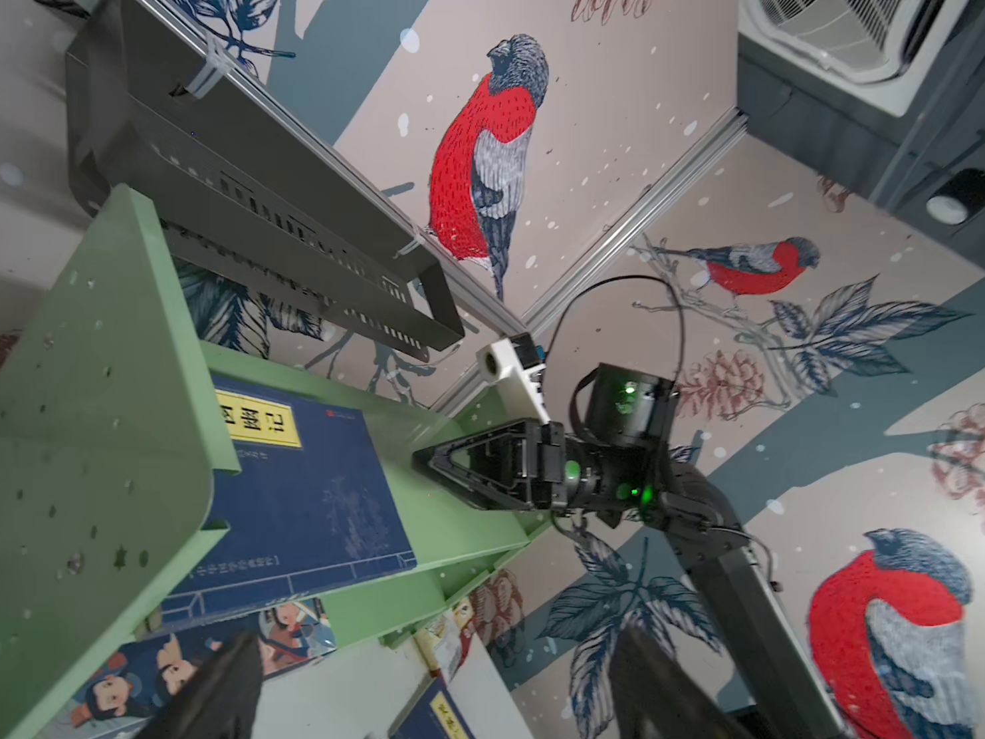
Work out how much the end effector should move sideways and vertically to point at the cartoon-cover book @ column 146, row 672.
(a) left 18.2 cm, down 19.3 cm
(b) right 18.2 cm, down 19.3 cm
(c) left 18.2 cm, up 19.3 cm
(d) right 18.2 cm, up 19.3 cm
a
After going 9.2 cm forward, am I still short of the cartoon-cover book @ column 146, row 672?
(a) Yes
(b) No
a
